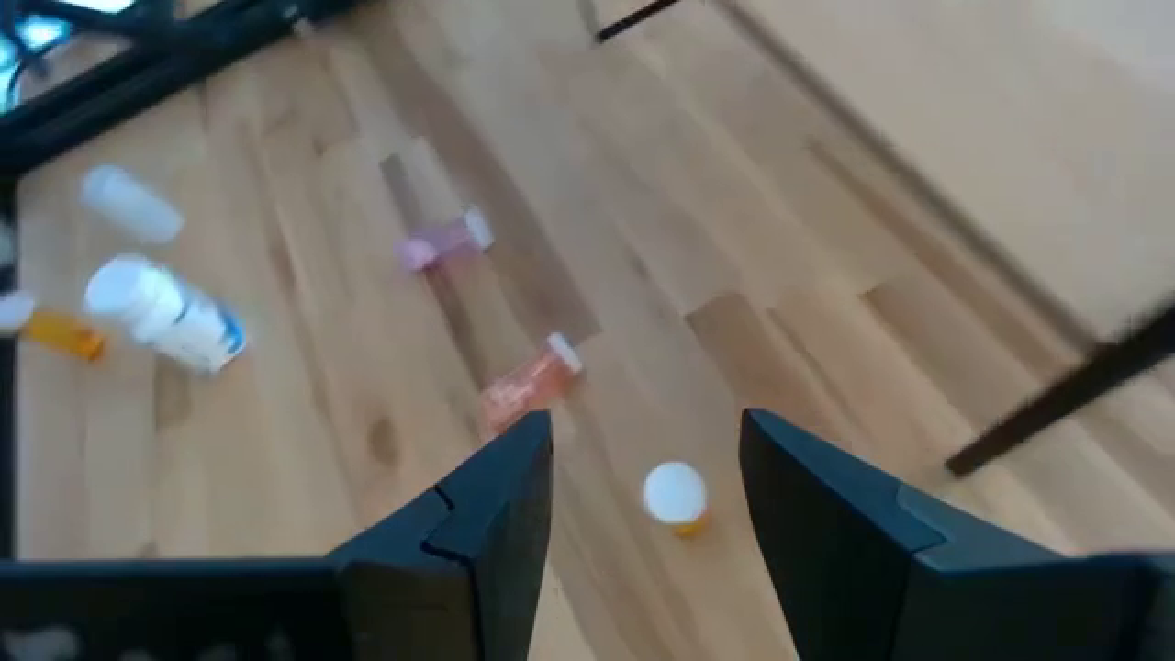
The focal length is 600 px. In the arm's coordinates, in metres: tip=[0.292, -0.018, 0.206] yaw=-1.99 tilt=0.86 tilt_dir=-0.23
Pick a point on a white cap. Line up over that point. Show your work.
White cap: pixel (674, 494)
Where the gripper would land: (718, 564)
Offset right in the image ≈ -0.013 m
Offset up in the image ≈ 0.022 m
Image right, in the arm's axes = (cos(yaw), sin(yaw)) = (cos(-1.99), sin(-1.99)) = (-0.407, -0.913)
Image up, in the arm's axes = (-sin(yaw), cos(yaw)) = (0.913, -0.407)
Move = offset right × image right + offset up × image up = -0.013 × (-0.407, -0.913) + 0.022 × (0.913, -0.407) = (0.025, 0.003) m
New position = tip + move = (0.292, -0.018) + (0.025, 0.003) = (0.317, -0.015) m
Length of the move = √(0.025² + 0.003²) = 0.025 m
Already lined up (within 0.02 m)? 0.025 ≥ 0.02, so no
